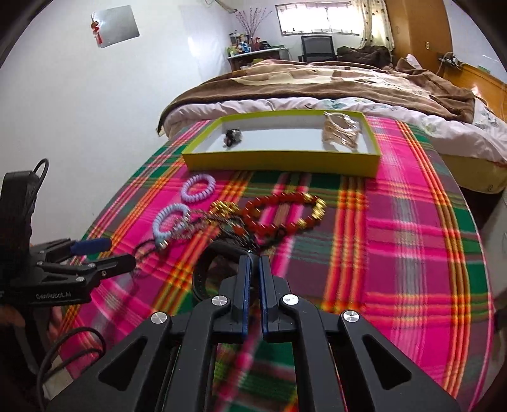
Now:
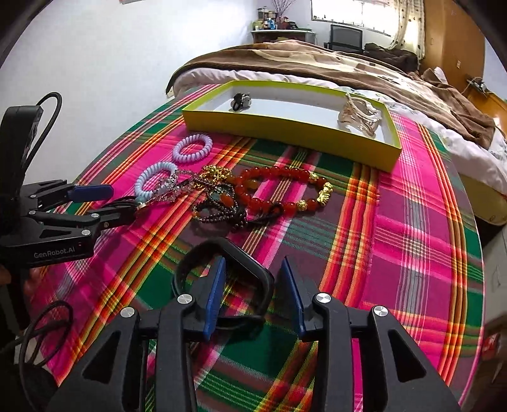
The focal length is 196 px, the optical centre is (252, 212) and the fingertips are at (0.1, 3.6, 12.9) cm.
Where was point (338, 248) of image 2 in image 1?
[337, 253]
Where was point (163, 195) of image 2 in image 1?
[180, 233]
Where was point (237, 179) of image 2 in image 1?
[243, 211]
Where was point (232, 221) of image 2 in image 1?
[246, 247]
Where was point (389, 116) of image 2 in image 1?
[367, 124]
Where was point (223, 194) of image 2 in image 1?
[235, 226]
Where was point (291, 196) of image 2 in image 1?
[291, 217]
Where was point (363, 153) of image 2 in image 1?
[348, 166]
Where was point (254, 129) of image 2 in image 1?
[249, 162]
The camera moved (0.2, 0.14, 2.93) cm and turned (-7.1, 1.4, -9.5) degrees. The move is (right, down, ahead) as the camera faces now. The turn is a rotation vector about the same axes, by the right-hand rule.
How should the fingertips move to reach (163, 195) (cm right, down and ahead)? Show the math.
In image 1: (180, 233)
Lens distortion: too large to triangulate
Estimated depth ≈ 17.4 cm
Right of the camera ≈ -8.5 cm
Down from the camera ≈ -1.7 cm
From the fingertips = (right, down, depth) - fingertips = (-8.5, -1.7, 17.4) - (0.1, 3.6, 12.9) = (-8.6, -5.3, 4.5) cm
Between the fingers? no
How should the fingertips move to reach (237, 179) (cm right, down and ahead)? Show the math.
In image 1: (243, 211)
Lens distortion: small
Without the rotation = (243, 211) rotated by (7.1, -1.4, 9.5) degrees = (240, 185)
Parallax in y = 185 - 179 = 6 px, too small to triangulate
Estimated depth ≈ 17.1 cm
Right of the camera = (x - centre x) * depth / focal length = (237 - 252) * 17.1 / 196 = -1.3 cm
Down from the camera = (y - centre y) * depth / focal length = (179 - 212) * 17.1 / 196 = -2.9 cm
From the fingertips = (right, down, depth) - fingertips = (-1.3, -2.9, 17.1) - (0.1, 3.6, 12.9) = (-1.4, -6.5, 4.2) cm
Between the fingers? no
